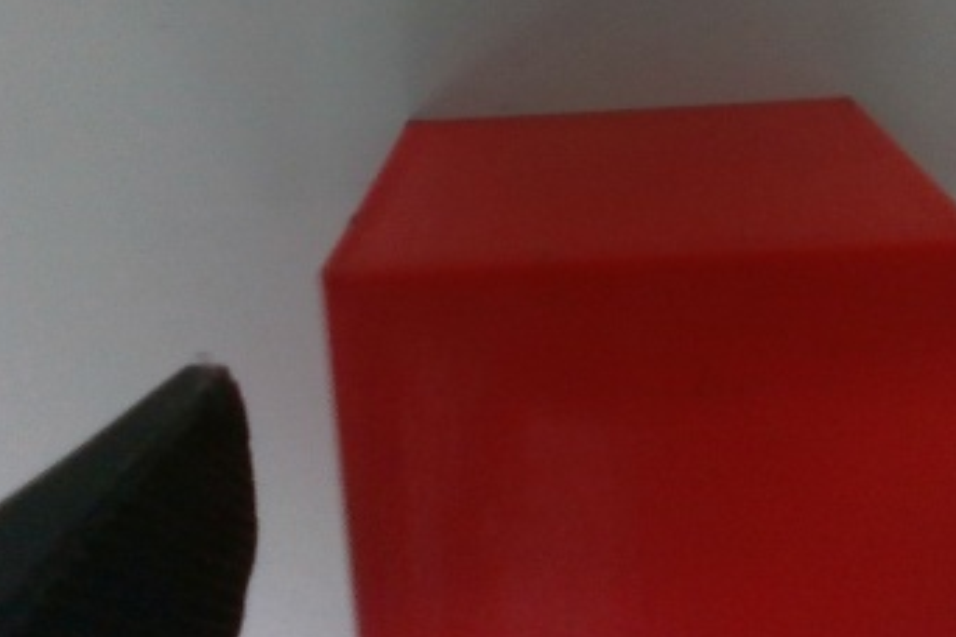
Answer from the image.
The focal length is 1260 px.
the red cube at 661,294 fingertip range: 3.4 centimetres
